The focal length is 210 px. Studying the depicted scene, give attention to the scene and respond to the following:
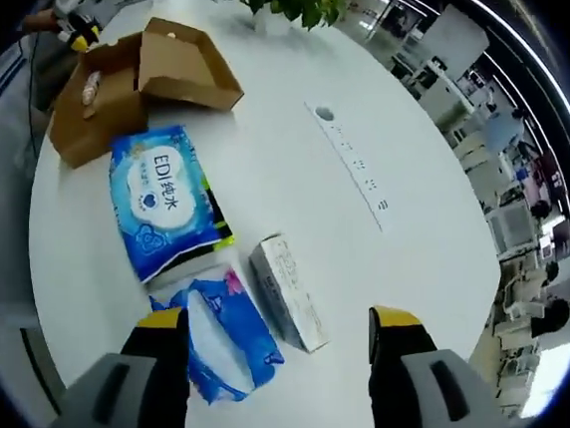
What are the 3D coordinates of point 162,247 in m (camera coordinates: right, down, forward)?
(-0.121, 0.033, 0.181)

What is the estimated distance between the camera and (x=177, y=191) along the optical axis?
208 millimetres

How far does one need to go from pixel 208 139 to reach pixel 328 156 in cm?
19.7

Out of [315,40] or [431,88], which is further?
[431,88]

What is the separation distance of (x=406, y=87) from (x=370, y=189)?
10.619 feet

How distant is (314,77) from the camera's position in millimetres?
446

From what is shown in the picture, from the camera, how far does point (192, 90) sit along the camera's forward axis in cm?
22.6

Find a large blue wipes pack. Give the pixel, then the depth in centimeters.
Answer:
(162, 199), 19.8 centimeters

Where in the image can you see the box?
[137, 78]

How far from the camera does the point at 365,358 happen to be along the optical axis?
23.0 cm

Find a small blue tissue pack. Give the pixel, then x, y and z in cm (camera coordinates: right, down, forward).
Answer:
(222, 332), at (-5.3, 10.2, 15.4)

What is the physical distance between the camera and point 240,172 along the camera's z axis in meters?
0.283

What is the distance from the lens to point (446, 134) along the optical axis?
2188mm

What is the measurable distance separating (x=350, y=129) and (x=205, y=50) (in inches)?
14.42

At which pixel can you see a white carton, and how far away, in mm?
[287,293], 179 mm

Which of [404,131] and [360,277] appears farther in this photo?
[404,131]

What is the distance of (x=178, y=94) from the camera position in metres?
0.219

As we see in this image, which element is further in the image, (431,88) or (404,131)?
(431,88)

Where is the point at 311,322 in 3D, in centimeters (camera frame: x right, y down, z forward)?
(2.5, 10.0, 17.5)

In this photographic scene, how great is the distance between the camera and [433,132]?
0.576 meters

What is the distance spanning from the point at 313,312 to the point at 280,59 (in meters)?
0.566
